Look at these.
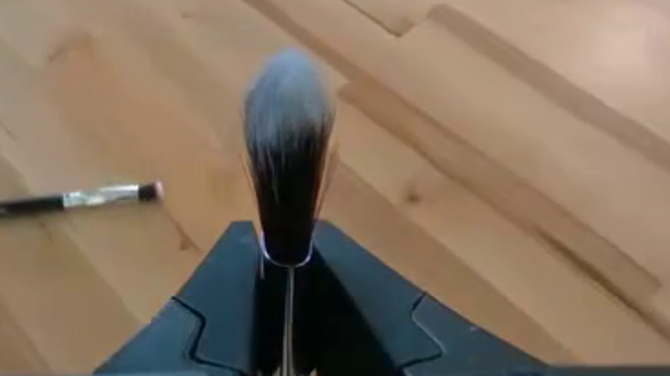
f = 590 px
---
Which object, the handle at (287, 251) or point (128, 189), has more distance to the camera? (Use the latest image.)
point (128, 189)
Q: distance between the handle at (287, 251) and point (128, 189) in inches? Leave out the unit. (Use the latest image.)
9.5
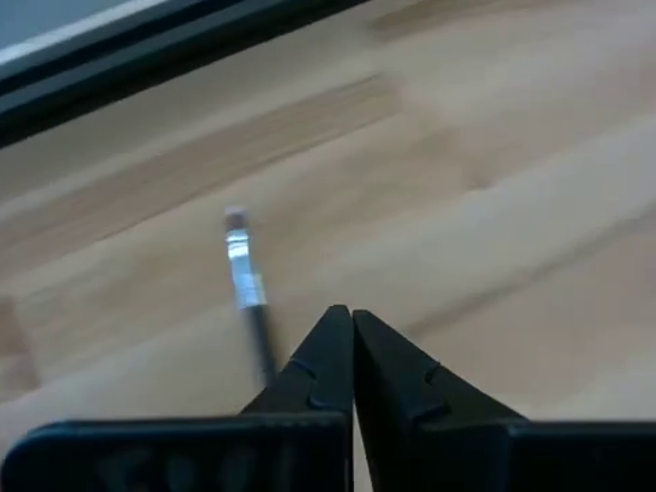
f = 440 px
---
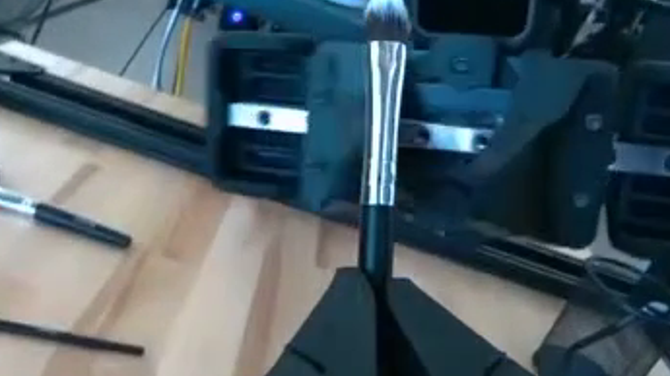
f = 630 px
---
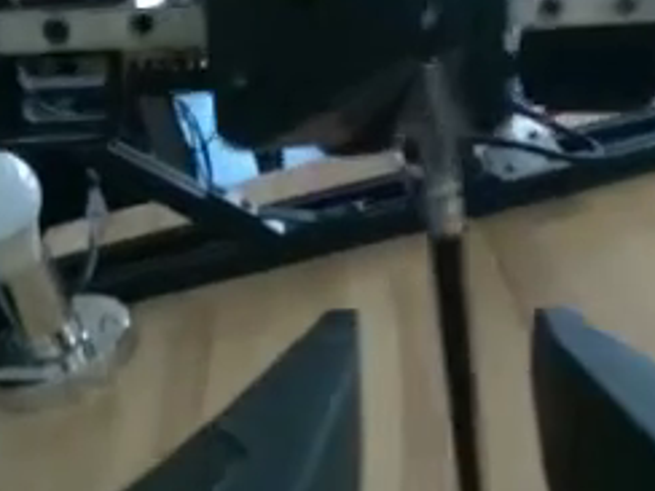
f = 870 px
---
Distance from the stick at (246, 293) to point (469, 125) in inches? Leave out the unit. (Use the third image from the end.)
4.6
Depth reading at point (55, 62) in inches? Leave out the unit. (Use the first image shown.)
13.5
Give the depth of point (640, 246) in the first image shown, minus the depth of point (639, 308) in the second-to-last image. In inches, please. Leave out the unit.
-5.6
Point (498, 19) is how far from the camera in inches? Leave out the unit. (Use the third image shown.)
8.7
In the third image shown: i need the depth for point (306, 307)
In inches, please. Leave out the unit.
19.0
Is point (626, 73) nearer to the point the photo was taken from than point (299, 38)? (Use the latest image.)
No
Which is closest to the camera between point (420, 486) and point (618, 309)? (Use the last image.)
point (420, 486)
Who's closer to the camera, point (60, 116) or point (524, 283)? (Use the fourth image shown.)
point (60, 116)
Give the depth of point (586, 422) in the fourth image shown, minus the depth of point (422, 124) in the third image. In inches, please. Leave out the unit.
-5.1
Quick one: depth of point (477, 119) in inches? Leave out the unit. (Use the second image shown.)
7.5
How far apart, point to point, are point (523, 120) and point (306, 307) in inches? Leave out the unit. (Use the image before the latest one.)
13.1
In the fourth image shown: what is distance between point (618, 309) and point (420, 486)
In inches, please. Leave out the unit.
6.2
